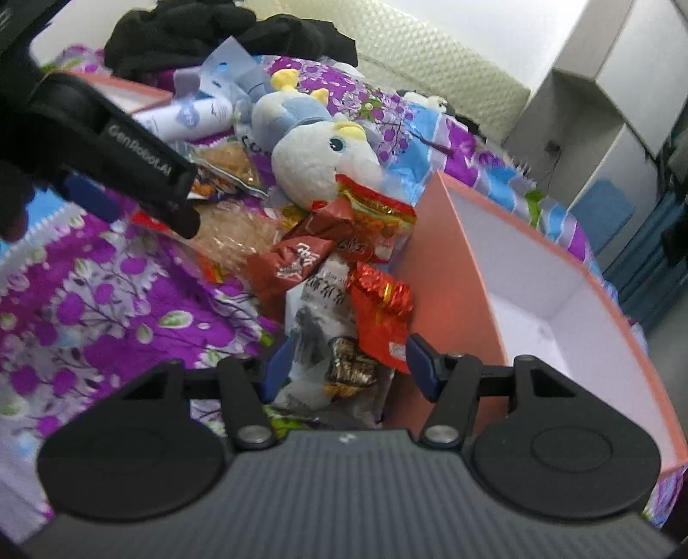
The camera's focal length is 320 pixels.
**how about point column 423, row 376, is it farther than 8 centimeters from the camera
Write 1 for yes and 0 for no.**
1

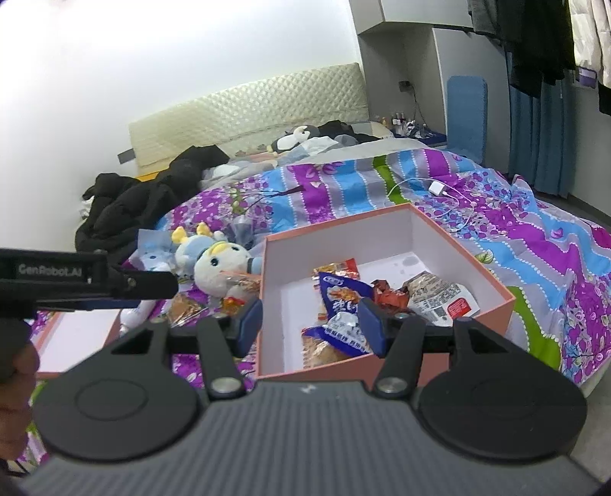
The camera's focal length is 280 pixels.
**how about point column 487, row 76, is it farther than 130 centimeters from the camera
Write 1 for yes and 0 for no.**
1

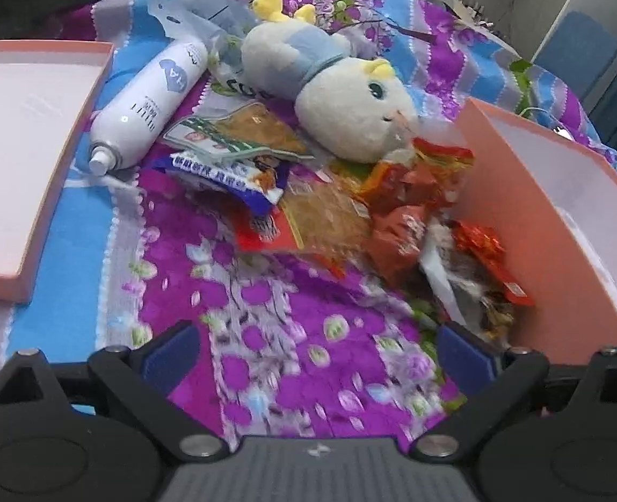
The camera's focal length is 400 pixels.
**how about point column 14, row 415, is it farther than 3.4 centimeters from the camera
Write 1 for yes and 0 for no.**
1

